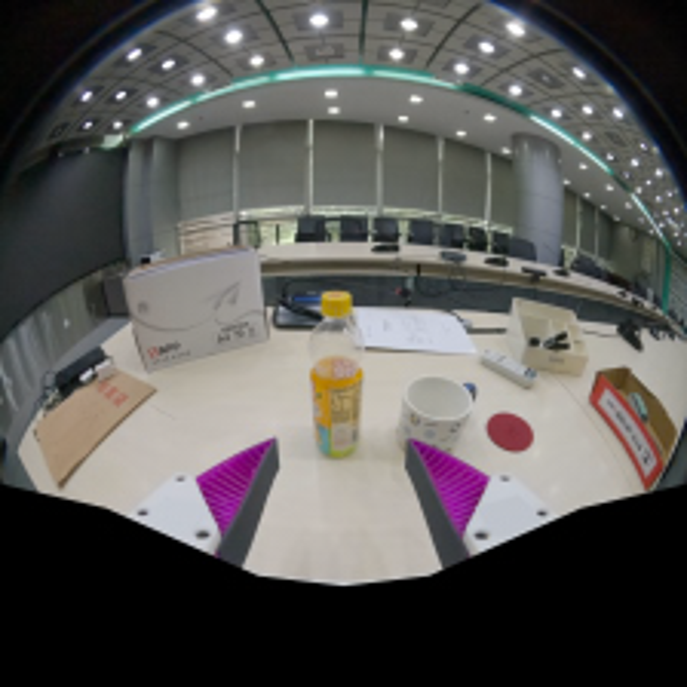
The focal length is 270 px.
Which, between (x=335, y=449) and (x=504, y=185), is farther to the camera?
(x=504, y=185)

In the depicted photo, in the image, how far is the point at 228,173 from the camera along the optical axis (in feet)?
13.12

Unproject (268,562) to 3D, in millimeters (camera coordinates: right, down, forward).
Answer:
(-78, 227, 195)

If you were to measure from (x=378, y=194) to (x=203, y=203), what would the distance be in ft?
11.40

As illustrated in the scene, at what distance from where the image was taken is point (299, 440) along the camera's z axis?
0.36m

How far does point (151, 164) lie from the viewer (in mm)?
2773

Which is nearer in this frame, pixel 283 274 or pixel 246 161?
pixel 283 274

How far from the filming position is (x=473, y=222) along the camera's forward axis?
17.244 ft

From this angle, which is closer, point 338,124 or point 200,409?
point 200,409

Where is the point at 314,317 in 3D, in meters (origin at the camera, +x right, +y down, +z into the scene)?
(-0.078, -0.066, 0.702)

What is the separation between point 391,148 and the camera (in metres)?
4.28

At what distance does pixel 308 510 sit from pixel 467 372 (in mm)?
409

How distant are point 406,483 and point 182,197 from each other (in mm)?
5806

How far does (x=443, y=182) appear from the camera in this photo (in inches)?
186.27

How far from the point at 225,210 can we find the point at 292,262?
150.90 inches

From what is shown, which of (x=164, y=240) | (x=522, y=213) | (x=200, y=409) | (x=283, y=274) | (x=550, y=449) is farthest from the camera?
(x=164, y=240)

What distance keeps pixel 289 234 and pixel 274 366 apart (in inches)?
191.19

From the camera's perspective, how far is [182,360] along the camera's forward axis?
1.738ft

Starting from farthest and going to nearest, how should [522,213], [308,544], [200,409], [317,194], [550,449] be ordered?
[317,194] → [522,213] → [200,409] → [550,449] → [308,544]

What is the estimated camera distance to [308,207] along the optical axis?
4644mm

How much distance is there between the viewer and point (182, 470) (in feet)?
0.95

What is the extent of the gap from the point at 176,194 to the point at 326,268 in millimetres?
4483

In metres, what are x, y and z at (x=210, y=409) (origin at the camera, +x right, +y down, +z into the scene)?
(-0.231, 0.115, 0.412)
